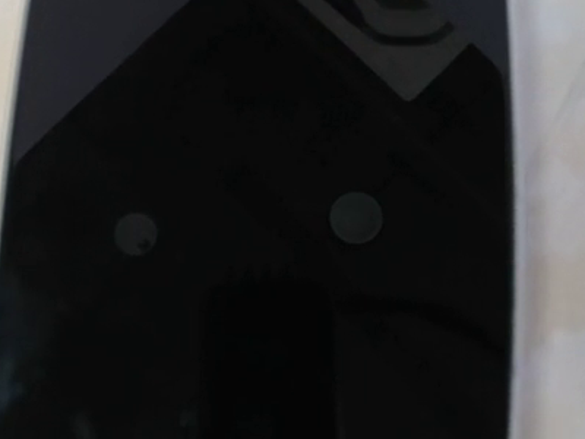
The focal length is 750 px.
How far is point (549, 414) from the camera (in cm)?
10.4
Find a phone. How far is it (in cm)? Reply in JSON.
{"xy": [250, 340], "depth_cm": 10.1}
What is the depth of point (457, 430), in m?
0.10
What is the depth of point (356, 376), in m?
0.10
